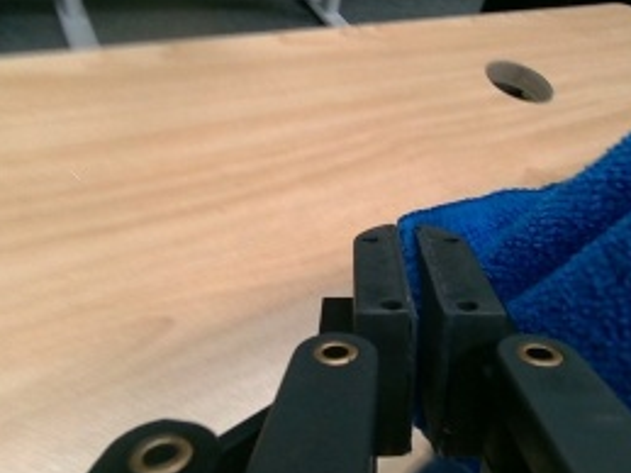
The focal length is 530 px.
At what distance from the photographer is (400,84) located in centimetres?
32.7

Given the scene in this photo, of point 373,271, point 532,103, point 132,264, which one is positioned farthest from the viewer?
point 532,103

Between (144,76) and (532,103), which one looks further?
(532,103)

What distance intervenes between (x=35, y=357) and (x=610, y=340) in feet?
0.56

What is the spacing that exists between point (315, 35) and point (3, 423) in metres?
0.28

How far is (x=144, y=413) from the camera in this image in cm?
17.1

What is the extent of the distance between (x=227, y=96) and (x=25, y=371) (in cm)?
16.9

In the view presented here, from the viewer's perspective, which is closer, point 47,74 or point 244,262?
point 244,262

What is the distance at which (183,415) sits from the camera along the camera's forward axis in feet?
0.57

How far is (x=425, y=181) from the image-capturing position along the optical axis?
270mm

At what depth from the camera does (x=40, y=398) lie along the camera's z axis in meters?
0.17

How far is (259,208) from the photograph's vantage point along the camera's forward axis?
0.782 feet

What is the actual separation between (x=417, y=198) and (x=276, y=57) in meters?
0.13

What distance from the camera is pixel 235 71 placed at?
30.2cm

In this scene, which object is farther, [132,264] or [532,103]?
[532,103]

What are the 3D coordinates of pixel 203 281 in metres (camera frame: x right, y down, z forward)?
(-0.043, 0.017, 0.208)

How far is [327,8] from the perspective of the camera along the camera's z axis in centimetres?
164.1

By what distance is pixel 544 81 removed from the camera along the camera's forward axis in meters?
0.36

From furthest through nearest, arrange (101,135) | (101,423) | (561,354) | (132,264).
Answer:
(101,135) > (132,264) > (101,423) > (561,354)

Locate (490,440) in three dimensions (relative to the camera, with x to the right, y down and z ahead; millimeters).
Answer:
(25, 29, 74)

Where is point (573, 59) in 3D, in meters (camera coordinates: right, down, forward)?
(0.201, -0.137, 0.397)

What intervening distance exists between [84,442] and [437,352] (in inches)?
5.09

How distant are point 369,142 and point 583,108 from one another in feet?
0.57
